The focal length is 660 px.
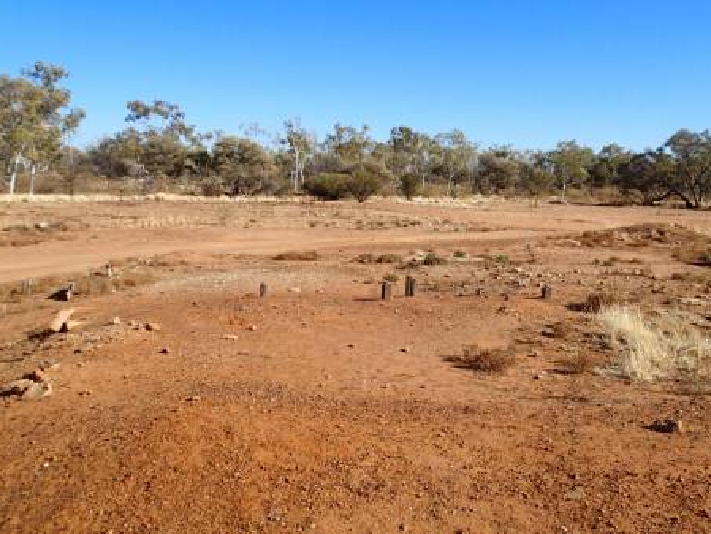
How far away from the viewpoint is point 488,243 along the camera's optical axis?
23342 millimetres

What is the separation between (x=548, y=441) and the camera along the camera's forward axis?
5603mm

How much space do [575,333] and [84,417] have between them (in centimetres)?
659

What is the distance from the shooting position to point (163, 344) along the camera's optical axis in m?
8.56

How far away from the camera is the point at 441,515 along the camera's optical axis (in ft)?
14.6

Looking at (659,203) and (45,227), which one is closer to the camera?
(45,227)

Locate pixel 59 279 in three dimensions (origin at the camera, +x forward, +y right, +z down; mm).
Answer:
(14673, -6570, 282)

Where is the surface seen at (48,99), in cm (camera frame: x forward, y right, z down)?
(5256, -2442, -1334)

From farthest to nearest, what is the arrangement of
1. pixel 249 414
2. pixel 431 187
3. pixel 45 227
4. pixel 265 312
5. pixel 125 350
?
pixel 431 187
pixel 45 227
pixel 265 312
pixel 125 350
pixel 249 414

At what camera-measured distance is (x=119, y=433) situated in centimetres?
568

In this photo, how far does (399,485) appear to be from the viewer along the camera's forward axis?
481 cm

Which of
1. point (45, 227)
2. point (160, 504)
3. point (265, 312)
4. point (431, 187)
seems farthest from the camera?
point (431, 187)

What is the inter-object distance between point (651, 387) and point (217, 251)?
15.7 m

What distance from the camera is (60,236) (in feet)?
77.1

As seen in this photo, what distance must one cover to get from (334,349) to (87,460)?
3.78 meters

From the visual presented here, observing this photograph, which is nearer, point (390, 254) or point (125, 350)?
point (125, 350)

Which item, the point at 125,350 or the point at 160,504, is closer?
the point at 160,504

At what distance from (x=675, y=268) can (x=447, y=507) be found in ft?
47.0

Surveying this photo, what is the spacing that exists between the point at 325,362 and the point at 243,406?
1.86m

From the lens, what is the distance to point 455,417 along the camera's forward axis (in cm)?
615

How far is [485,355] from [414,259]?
32.0 ft

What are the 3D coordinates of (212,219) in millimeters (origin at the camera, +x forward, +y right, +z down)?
(30540, -6586, -2195)

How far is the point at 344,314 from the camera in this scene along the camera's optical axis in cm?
1042
